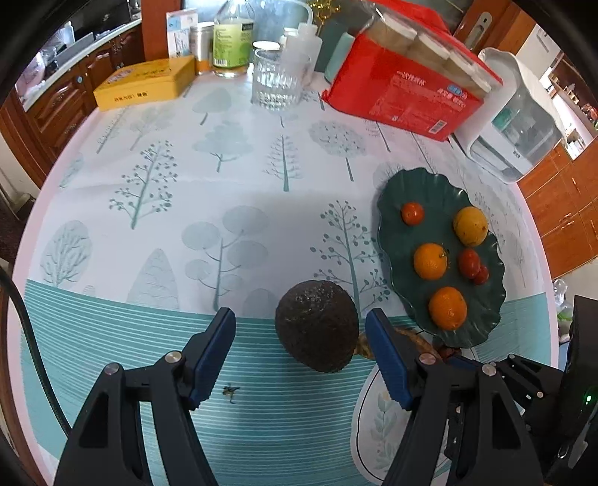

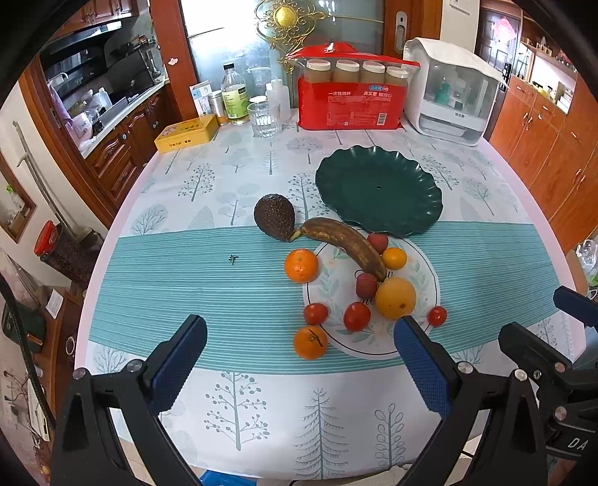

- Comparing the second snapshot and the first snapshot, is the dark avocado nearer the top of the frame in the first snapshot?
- no
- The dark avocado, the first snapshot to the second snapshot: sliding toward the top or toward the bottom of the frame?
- toward the top
